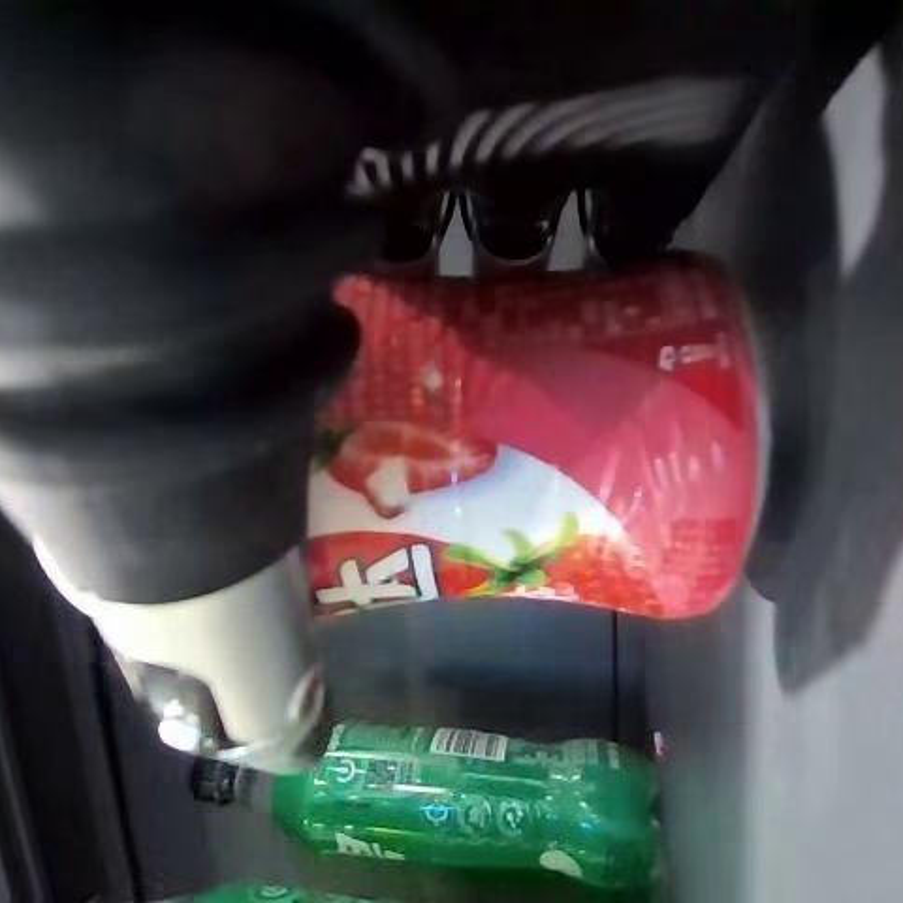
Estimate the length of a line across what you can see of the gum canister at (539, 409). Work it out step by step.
Actual span ≈ 5.2 cm
Edge pixels: (534, 597), (543, 275)
Span in pixels = √((543 - 534)² + (597 - 275)²) = 322 px
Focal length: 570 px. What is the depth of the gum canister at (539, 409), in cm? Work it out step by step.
Depth = focal length × actual span / span in pixels = 570 × 5.2 / 322 = 9.2 cm
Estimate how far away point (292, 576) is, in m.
0.075
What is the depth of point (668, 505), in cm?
8.4
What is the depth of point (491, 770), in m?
0.254
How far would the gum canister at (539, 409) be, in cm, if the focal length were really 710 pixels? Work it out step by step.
Depth = focal length × actual span / span in pixels = 710 × 5.2 / 322 = 11.5 cm
